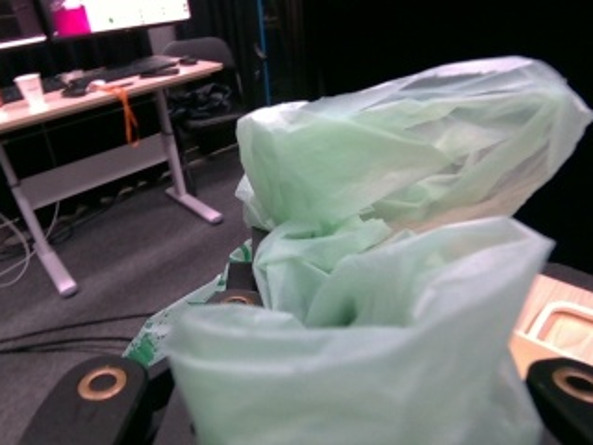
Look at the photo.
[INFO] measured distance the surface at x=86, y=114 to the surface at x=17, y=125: 60.4 cm
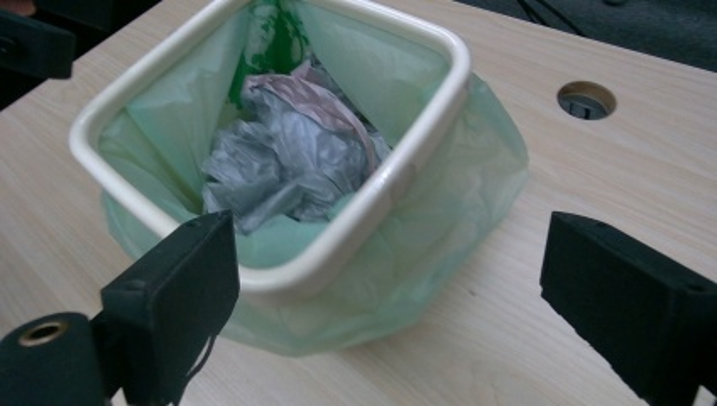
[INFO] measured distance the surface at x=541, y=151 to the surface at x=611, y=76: 11.7 cm
